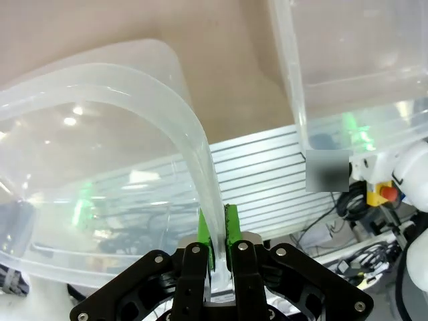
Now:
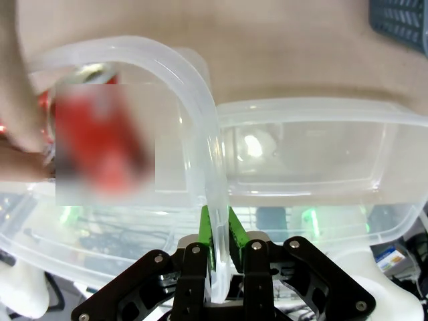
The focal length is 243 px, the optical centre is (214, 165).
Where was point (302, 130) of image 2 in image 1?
[359, 9]
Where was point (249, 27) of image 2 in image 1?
out of view
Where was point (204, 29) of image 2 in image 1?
out of view
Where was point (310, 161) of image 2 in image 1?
[372, 45]
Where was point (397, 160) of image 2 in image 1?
out of view
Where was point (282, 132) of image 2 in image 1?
[342, 11]
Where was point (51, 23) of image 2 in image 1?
out of view
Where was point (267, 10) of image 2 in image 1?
out of view
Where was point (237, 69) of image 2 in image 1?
out of view
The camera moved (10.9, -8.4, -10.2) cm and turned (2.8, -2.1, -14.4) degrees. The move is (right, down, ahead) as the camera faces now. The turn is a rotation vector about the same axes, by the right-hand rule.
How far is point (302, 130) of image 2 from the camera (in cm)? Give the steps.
Same point in image 1: (359, 9)
Lens distortion: too large to triangulate
Depth ≈ 32.1 cm
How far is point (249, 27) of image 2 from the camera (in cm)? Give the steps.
Same point in image 1: out of view, so can't triangulate
Depth ≈ 25.0 cm
